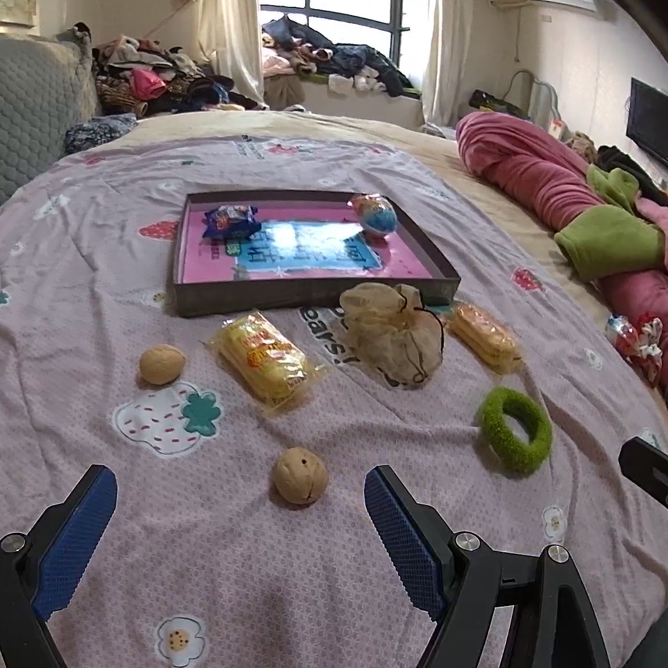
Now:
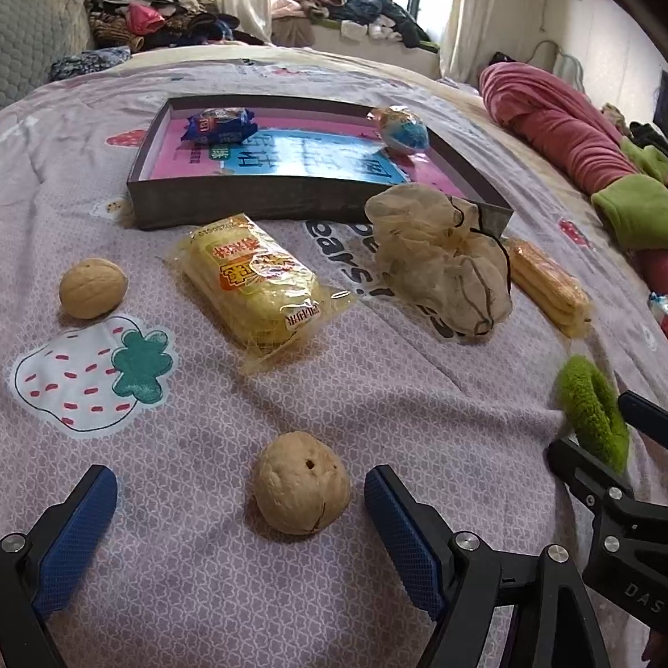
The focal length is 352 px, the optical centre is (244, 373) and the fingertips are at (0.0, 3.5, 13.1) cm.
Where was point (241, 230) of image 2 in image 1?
[257, 326]
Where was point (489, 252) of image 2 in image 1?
[429, 323]
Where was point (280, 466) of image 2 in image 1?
[288, 463]
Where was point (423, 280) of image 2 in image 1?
[377, 350]
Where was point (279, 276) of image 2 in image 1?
[283, 357]
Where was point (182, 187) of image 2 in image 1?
[212, 288]
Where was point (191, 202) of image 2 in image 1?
[219, 298]
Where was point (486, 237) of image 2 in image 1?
[425, 312]
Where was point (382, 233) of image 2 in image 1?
[350, 319]
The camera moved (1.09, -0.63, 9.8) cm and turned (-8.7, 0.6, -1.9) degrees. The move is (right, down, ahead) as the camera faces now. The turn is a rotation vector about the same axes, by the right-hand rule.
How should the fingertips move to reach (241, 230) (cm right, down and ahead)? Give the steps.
Match in image 1: (257, 326)
Lens distortion: too large to triangulate
Depth by eye ~ 16.5 cm
Right of the camera ~ -0.1 cm
Down from the camera ~ -7.1 cm
Offset = (right, down, depth) - fingertips = (-0.1, -7.1, 16.5) - (0.0, 3.5, 13.1) = (-0.1, -10.6, 3.4) cm
Between the fingers? no
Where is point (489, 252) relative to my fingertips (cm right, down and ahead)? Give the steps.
Match in image 1: (429, 323)
Lens distortion: too large to triangulate
Depth by eye ~ 15.3 cm
Right of the camera ~ 13.7 cm
Down from the camera ~ -6.8 cm
Offset = (right, down, depth) - fingertips = (13.7, -6.8, 15.3) - (0.0, 3.5, 13.1) = (13.7, -10.3, 2.2) cm
Between the fingers? no
